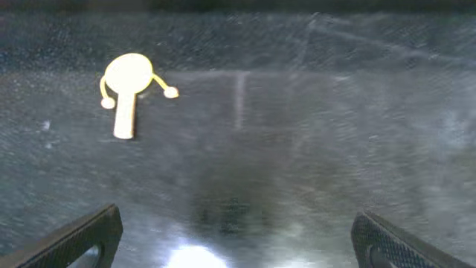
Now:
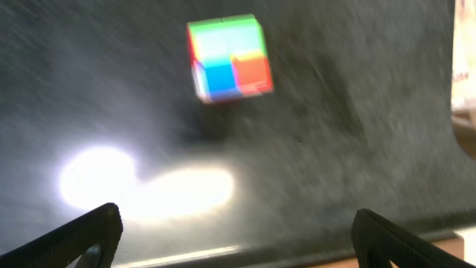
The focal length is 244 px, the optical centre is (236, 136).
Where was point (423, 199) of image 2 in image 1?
out of view
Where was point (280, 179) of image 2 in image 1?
out of view
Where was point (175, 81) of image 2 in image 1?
out of view
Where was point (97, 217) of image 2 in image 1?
on the gripper
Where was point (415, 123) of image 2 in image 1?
out of view
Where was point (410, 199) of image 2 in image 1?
out of view
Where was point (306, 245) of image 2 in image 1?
out of view
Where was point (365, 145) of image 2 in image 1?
out of view
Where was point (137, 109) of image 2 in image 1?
out of view
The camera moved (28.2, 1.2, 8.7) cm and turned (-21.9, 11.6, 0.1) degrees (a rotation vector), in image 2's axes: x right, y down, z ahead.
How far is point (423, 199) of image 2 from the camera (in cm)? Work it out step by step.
In image 1: out of view, so can't triangulate
Estimated depth ≈ 28.0 cm
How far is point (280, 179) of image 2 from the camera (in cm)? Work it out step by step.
In image 1: out of view, so can't triangulate
Estimated depth ≈ 24.1 cm
